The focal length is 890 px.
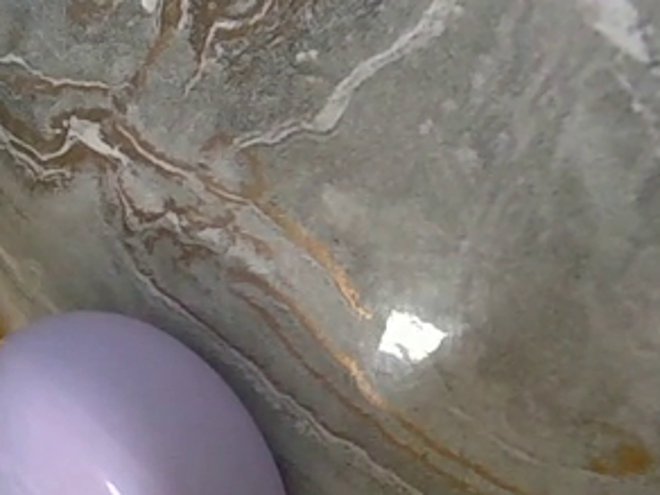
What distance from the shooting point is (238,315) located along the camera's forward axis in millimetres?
103

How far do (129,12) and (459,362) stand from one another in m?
0.06

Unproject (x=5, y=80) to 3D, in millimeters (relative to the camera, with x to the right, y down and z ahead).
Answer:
(-46, -24, 120)

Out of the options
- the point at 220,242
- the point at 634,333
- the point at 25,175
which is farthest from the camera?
the point at 25,175

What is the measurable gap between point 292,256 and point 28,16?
0.167ft

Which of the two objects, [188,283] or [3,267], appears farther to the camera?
[3,267]

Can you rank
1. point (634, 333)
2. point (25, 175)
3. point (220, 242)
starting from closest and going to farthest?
point (634, 333) < point (220, 242) < point (25, 175)

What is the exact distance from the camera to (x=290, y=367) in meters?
0.10

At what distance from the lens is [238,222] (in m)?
0.10

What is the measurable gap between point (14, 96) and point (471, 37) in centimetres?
7.0

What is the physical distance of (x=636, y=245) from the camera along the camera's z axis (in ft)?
0.24

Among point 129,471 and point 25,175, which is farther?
point 25,175

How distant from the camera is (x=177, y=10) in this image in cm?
9.7

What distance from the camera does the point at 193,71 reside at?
0.10 metres

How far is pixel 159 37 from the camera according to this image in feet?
0.33

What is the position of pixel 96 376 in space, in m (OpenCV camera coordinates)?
(-0.026, 0.014, 0.097)

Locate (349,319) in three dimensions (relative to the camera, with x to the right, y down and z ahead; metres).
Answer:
(0.002, 0.008, 0.093)

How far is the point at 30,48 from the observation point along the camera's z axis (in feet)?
0.38

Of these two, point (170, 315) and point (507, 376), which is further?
point (170, 315)

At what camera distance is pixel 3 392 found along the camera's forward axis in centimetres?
10.2

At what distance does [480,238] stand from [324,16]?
0.03 metres

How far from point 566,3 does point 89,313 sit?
0.222 ft

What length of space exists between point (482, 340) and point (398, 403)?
0.042 feet
